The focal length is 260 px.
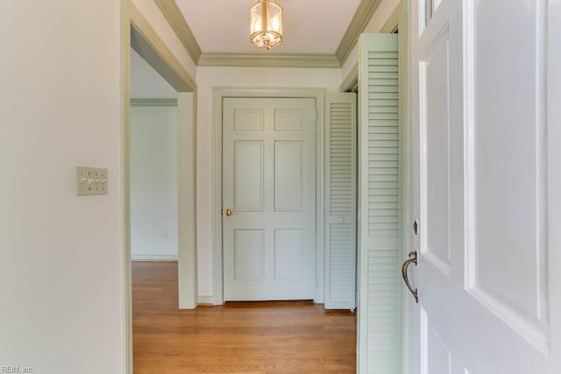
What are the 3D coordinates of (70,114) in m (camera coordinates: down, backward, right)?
(-0.28, -1.02, -0.82)

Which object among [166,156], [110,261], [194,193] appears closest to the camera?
[110,261]

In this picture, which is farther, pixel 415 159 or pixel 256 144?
pixel 256 144

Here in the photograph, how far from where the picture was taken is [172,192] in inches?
162

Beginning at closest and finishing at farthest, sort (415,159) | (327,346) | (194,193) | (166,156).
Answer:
(415,159) → (327,346) → (194,193) → (166,156)

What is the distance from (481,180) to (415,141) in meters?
0.39

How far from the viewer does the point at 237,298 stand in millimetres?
2707

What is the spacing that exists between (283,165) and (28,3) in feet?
6.80

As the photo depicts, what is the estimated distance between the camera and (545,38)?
41 cm

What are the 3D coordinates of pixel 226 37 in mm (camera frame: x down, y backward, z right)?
(-1318, -2295, -474)

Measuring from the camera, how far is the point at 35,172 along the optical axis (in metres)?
0.87

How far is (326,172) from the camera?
8.51 feet

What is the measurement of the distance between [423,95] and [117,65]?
55.0 inches

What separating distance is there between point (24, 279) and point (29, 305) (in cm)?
9

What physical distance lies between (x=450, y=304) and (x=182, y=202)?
7.59ft

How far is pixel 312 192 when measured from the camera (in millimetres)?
2711

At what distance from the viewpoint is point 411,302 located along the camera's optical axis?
1099mm

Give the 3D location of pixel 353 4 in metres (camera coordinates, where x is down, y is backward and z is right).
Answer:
(-1.33, -1.90, 0.53)

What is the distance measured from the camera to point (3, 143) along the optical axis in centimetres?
77

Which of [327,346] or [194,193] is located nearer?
[327,346]

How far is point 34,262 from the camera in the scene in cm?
86

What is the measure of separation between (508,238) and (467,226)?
124mm
